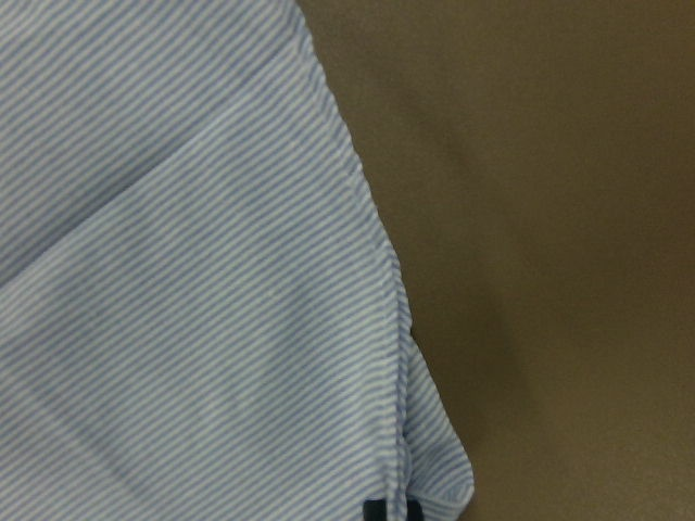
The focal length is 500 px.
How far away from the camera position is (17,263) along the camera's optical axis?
0.149 m

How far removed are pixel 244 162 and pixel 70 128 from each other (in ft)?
0.168

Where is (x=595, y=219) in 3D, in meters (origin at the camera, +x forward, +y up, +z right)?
(0.160, 0.012, 0.079)

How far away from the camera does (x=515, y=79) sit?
160 millimetres

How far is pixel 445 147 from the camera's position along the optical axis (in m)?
0.160

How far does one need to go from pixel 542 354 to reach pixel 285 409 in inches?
3.25

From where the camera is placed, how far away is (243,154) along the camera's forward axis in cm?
14.5

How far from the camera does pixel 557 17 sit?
16.0 cm

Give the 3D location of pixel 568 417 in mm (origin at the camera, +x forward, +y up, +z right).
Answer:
(160, -51, 70)

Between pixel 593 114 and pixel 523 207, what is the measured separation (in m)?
0.037

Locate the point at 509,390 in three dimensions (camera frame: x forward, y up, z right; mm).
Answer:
(160, -42, 51)

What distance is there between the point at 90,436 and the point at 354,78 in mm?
137

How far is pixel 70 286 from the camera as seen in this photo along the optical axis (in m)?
0.147

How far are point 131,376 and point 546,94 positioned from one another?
0.156 m

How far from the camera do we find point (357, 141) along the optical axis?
16.0 cm

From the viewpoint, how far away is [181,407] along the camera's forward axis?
0.152 m

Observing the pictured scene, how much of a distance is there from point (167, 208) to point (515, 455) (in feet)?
0.433

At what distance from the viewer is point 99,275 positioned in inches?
5.84
